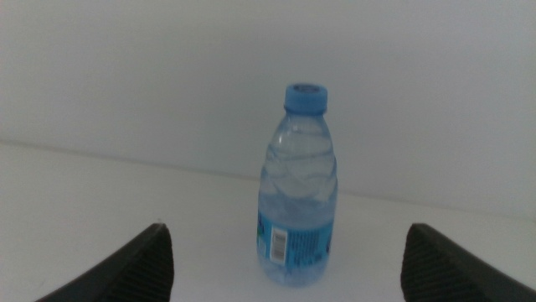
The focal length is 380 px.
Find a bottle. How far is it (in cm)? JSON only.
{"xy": [304, 127], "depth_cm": 27.8}
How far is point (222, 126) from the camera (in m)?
0.475
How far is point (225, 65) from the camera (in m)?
0.440
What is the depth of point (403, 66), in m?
0.396
